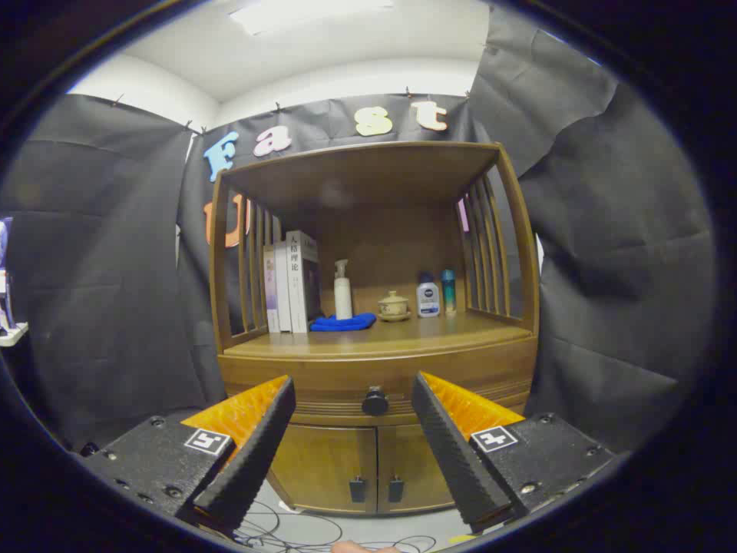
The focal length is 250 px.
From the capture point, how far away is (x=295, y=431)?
32.2 cm

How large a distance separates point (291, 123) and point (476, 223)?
4.044 feet

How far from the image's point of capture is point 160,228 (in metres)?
0.84

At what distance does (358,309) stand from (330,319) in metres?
0.14

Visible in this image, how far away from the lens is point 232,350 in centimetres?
36.2

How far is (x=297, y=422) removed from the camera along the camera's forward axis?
32.6cm

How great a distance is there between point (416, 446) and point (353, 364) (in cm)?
20.7

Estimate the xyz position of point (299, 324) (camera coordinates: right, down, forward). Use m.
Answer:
(-0.159, 0.126, 0.543)

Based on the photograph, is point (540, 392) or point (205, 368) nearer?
point (540, 392)

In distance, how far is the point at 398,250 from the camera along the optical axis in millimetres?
695

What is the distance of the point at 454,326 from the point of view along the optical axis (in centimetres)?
49.7

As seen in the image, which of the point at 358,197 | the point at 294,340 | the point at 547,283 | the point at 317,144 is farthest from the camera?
the point at 317,144

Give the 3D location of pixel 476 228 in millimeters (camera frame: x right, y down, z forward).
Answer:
(261, -132, 546)

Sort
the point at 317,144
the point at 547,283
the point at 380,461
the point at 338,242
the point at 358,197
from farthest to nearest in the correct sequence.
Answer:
the point at 317,144
the point at 547,283
the point at 338,242
the point at 358,197
the point at 380,461

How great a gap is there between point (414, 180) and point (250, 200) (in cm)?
38.7

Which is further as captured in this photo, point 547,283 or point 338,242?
point 547,283

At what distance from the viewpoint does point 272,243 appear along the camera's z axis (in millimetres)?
588

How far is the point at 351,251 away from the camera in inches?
27.61

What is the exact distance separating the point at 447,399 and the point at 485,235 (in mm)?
499

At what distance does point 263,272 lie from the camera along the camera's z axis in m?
0.55

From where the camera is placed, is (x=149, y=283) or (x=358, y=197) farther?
(x=149, y=283)

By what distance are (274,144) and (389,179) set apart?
98.3 cm

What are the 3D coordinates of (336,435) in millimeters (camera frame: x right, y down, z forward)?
(-47, 294, 318)
